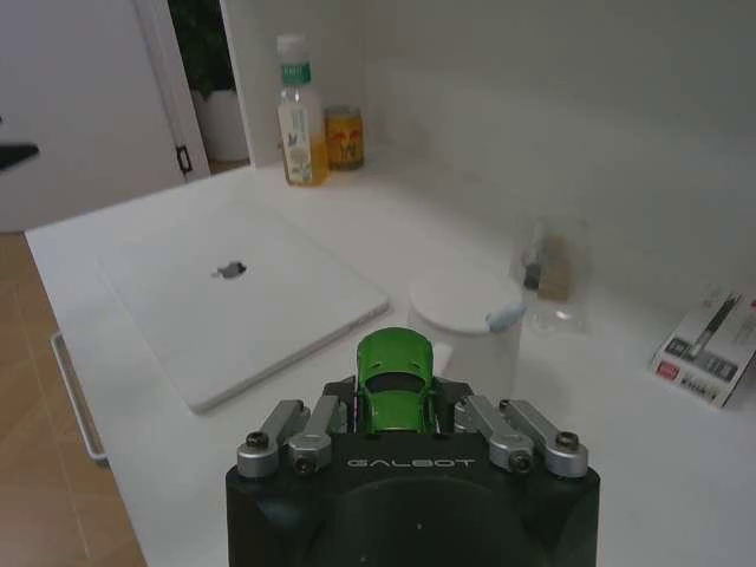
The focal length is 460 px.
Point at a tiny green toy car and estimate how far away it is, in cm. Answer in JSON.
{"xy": [395, 357], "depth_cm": 20.6}
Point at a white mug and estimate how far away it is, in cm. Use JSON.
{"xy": [468, 310], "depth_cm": 32.7}
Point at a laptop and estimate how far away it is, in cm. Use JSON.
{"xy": [232, 294], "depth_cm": 48.3}
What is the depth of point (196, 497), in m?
0.322
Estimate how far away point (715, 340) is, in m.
0.397
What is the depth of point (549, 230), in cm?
56.9
